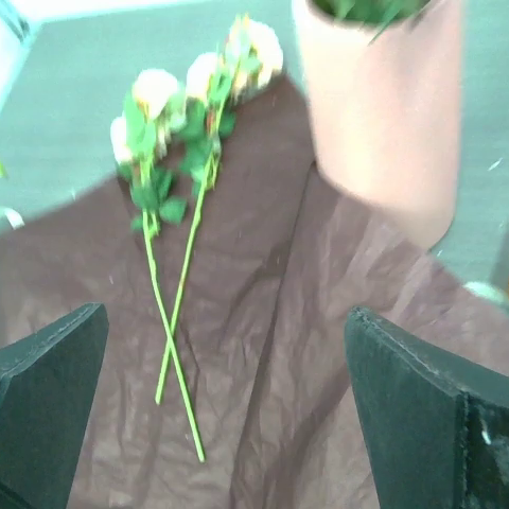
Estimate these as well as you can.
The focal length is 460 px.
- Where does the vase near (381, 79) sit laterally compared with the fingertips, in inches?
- 3.4 in right.
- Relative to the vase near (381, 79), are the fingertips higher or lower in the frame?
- Lower.
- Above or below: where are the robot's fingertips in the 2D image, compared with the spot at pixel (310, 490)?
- Above.
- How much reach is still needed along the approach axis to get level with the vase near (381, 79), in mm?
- 157 mm.
